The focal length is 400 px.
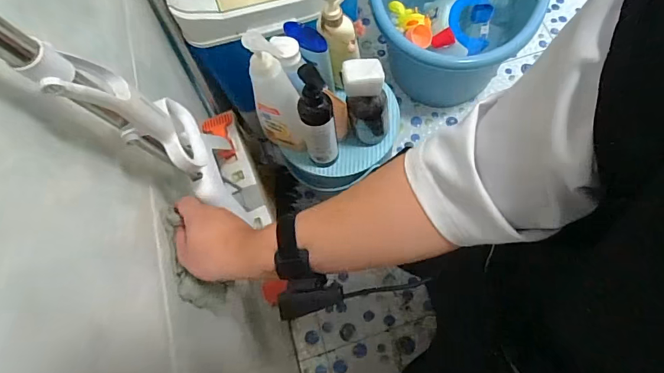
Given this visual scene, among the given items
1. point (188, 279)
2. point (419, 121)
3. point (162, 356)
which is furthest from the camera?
point (419, 121)

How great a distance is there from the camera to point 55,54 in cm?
32.5

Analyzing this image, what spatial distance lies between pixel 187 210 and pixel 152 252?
6.0 cm

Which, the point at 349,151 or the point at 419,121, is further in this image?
the point at 419,121

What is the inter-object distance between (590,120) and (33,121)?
16.81 inches

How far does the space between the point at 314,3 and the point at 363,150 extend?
28.4 cm

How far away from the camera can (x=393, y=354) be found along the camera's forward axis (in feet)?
3.108

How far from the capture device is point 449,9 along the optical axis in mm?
953

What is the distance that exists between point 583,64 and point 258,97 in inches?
20.13

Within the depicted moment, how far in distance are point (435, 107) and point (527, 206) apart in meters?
0.862

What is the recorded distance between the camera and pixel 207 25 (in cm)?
70.9

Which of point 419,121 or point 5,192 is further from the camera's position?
point 419,121

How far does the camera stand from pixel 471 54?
0.883 m

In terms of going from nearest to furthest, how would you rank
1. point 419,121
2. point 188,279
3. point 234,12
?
point 188,279
point 234,12
point 419,121

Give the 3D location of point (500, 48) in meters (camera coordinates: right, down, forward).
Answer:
(0.379, -0.311, 0.860)

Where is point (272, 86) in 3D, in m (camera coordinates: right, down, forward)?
(-0.091, -0.157, 0.637)

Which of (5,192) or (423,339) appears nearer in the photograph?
(5,192)

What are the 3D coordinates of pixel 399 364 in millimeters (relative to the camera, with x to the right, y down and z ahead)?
(158, 409, 939)

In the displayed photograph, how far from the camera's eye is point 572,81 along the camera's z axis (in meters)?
0.252

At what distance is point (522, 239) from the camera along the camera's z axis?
0.335 metres

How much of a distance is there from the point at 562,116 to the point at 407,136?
866 mm

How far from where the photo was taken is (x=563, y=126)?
262 mm

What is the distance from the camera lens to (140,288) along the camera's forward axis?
0.438 m
